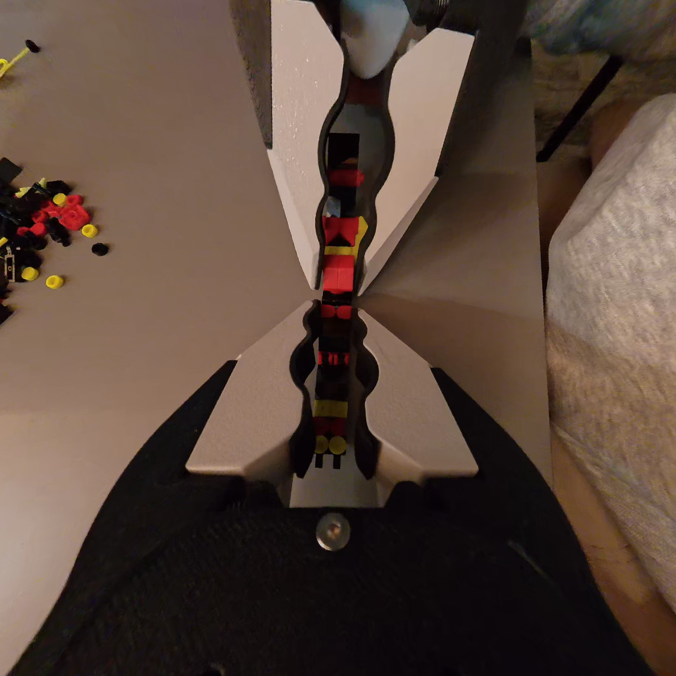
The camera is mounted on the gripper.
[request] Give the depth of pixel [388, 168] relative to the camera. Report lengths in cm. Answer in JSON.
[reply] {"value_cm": 11.6}
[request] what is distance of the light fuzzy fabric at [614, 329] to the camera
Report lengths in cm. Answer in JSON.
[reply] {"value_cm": 12.5}
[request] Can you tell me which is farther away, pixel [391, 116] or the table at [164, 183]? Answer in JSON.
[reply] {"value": "table at [164, 183]"}
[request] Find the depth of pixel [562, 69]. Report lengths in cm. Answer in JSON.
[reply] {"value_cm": 105.2}
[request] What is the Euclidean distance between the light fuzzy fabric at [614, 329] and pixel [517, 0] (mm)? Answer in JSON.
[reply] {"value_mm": 127}
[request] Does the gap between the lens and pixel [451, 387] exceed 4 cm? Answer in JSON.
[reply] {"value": true}
